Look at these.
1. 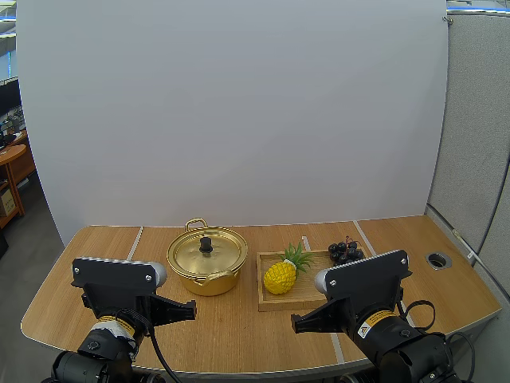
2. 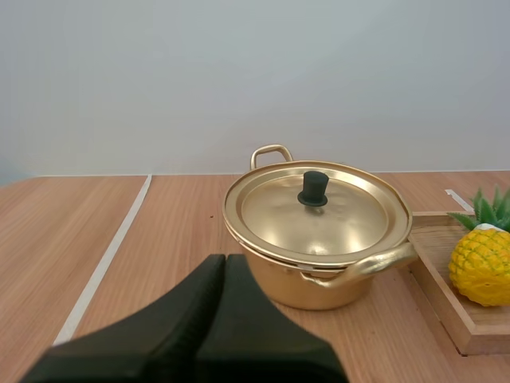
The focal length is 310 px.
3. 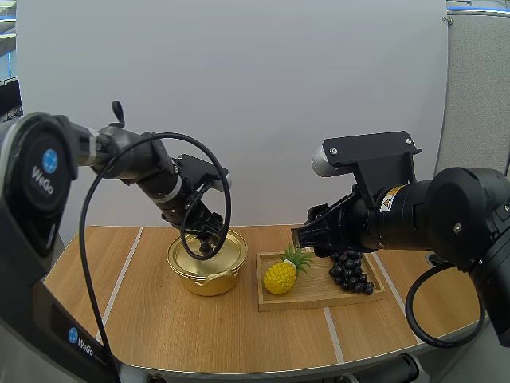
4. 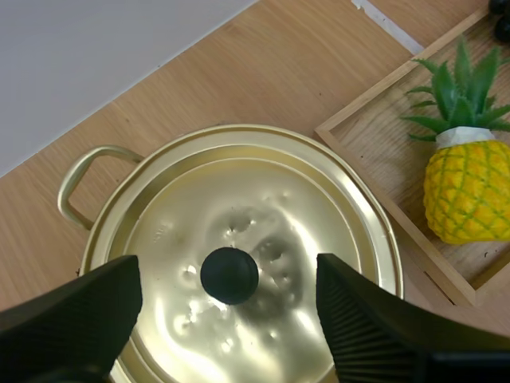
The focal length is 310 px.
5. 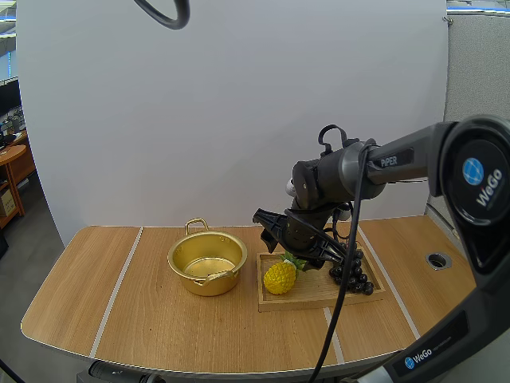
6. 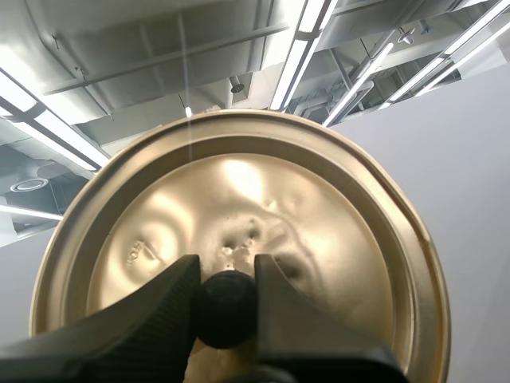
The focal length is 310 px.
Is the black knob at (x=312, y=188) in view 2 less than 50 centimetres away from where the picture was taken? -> Yes
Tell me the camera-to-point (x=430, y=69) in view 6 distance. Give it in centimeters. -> 291.2 centimetres
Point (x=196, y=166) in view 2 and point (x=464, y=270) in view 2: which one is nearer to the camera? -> Point (x=464, y=270) in view 2
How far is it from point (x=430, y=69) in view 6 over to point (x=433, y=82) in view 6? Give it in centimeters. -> 14.8 centimetres
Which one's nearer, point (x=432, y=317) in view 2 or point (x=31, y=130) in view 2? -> Point (x=432, y=317) in view 2
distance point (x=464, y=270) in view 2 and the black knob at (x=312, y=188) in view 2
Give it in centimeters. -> 14.1 centimetres
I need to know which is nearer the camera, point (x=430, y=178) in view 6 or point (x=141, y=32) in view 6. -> Point (x=430, y=178) in view 6
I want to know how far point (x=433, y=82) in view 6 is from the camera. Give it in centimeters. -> 299.7 centimetres
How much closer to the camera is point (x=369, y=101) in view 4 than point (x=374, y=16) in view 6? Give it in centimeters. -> 182.1 centimetres
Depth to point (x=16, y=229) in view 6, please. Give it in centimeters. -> 253.0 centimetres
